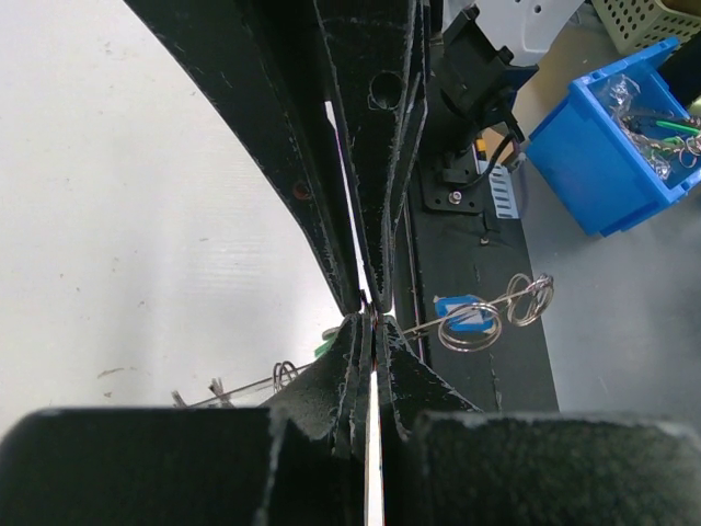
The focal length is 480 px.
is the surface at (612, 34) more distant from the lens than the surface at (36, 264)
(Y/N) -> Y
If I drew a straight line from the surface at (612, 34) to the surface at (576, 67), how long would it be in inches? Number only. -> 4.3
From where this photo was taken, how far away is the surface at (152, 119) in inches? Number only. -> 17.7
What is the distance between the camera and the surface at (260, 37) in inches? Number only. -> 4.2
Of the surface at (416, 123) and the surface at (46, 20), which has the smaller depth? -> surface at (416, 123)
